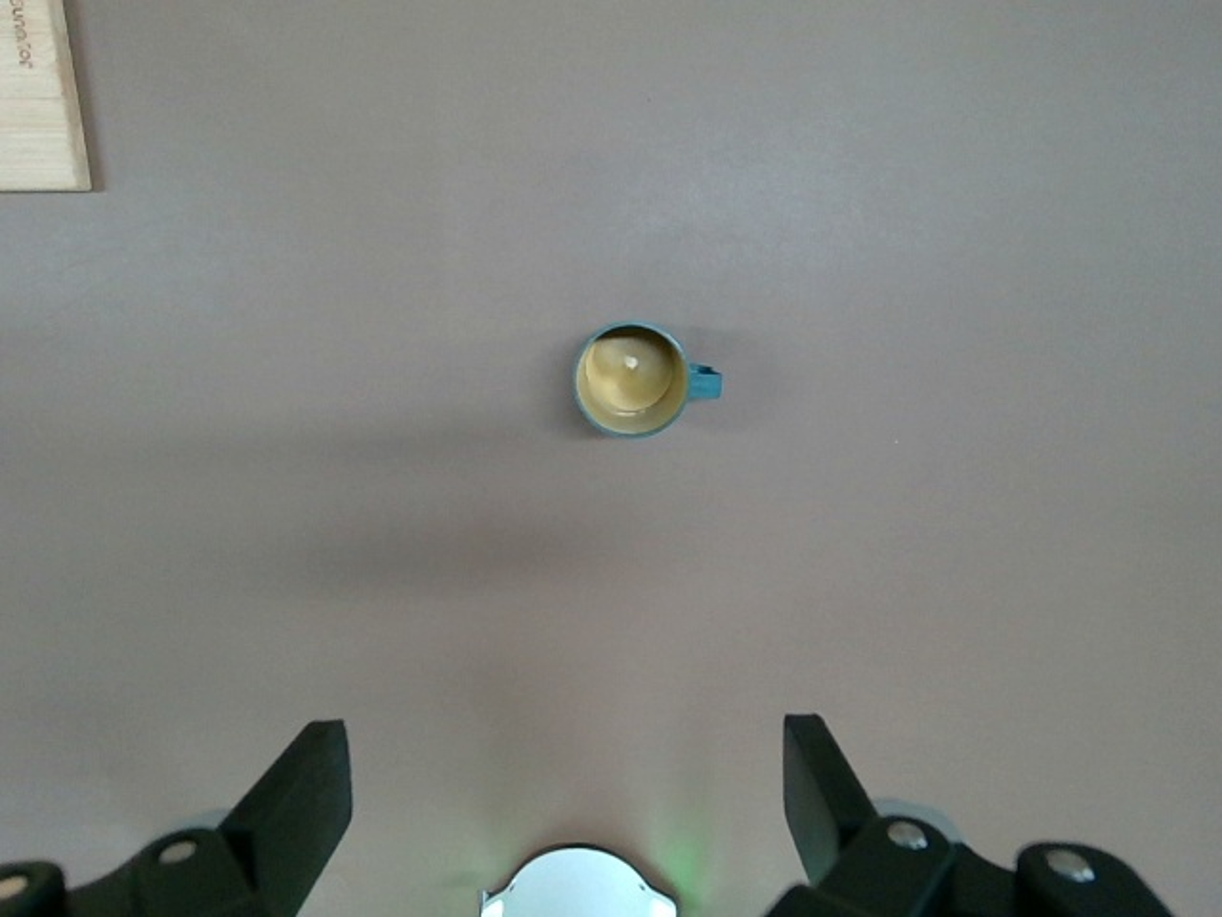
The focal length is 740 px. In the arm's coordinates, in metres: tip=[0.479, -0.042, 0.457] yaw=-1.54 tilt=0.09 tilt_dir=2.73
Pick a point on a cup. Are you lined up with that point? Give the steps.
Cup: at (631, 381)
Spot straight below the gripper: (618, 430)
Gap right in the image ≈ 0.009 m
Gap up in the image ≈ 0.036 m
Image right, in the arm's axes = (cos(yaw), sin(yaw)) = (cos(-1.54), sin(-1.54)) = (0.031, -1.000)
Image up, in the arm's axes = (-sin(yaw), cos(yaw)) = (1.000, 0.031)
Move = gap right × image right + gap up × image up = 0.009 × (0.031, -1.000) + 0.036 × (1.000, 0.031) = (0.036, -0.008) m
Goal = tip + move = (0.479, -0.042) + (0.036, -0.008) = (0.515, -0.050) m
Length of the move = √(0.036² + (-0.008)²) = 0.037 m
Lined up (within 0.02 m)? 0.037 ≥ 0.02, so no
